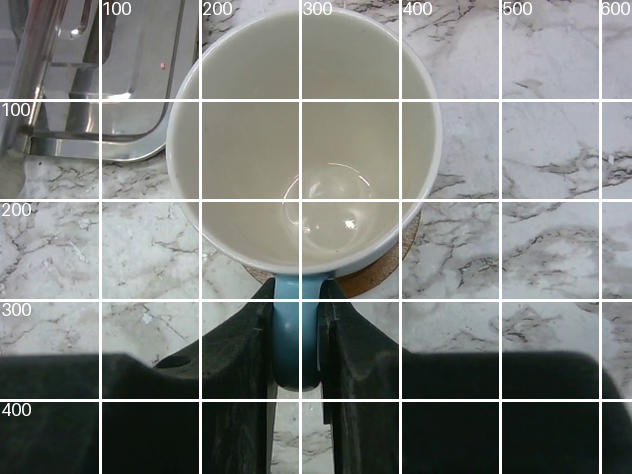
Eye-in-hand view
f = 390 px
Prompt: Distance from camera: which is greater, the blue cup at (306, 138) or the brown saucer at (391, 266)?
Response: the brown saucer

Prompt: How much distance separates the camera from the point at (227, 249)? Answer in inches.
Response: 4.2 in

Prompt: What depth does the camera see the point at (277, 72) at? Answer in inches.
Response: 5.3 in

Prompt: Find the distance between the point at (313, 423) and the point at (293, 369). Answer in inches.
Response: 4.7 in

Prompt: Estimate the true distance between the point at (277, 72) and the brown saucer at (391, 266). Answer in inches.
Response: 4.5 in

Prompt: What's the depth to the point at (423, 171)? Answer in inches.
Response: 4.4 in

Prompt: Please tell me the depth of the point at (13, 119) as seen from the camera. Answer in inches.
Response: 8.9 in

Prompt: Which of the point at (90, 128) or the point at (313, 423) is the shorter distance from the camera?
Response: the point at (313, 423)

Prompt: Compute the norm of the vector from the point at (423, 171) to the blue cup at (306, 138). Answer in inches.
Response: 2.5 in

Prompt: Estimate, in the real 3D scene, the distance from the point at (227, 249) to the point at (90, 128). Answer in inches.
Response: 8.0 in

